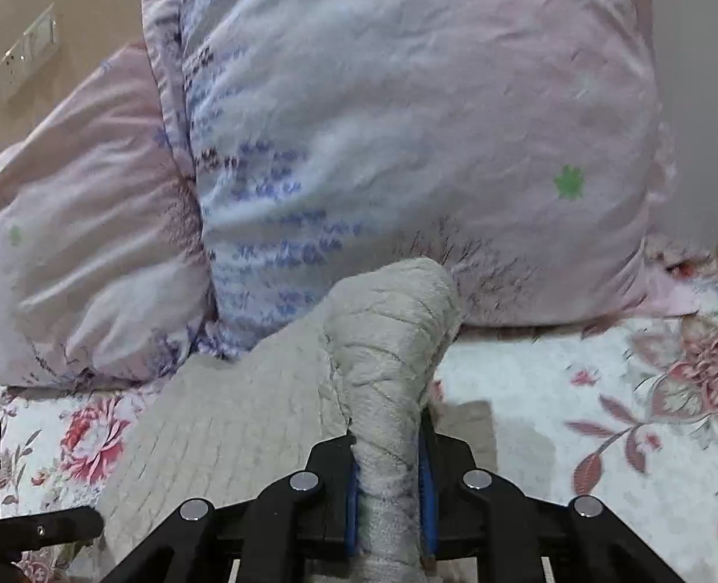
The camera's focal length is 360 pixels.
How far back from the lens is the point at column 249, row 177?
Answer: 251 millimetres
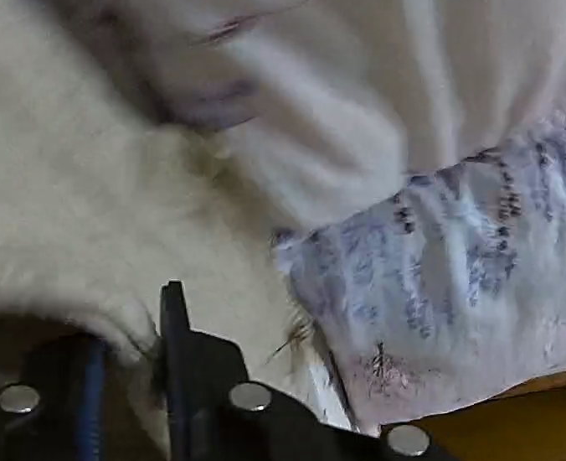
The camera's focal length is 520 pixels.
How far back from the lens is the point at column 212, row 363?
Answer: 97 millimetres
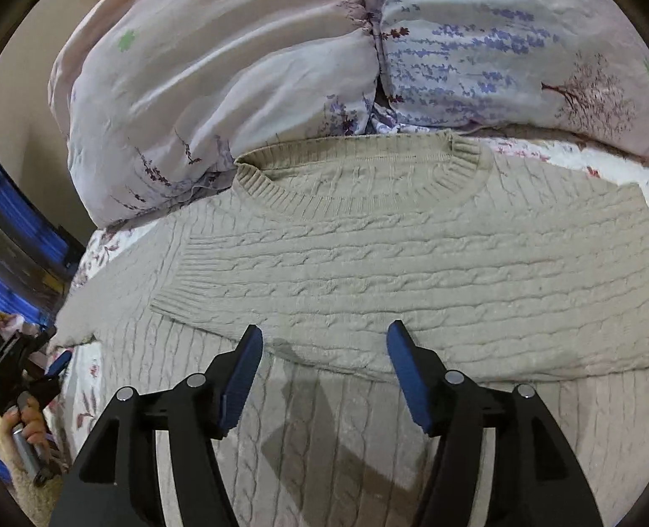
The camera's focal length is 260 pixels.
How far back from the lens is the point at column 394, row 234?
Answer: 158 millimetres
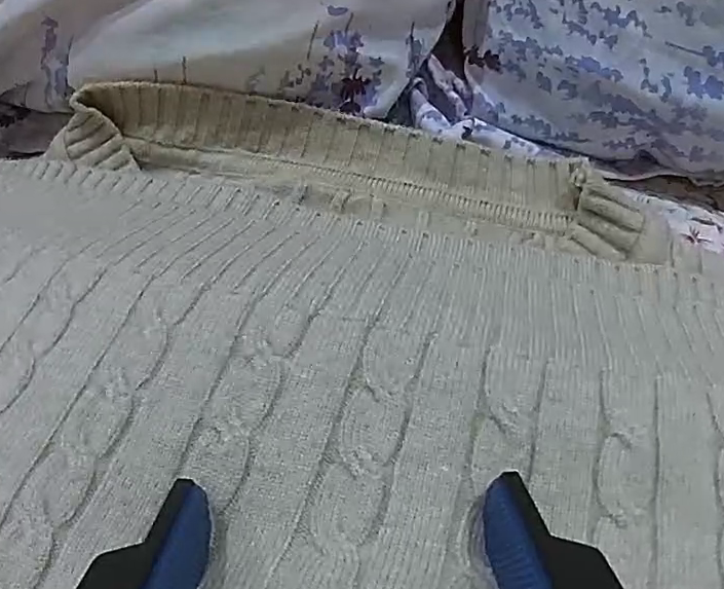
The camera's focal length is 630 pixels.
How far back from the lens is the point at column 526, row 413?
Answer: 131 millimetres
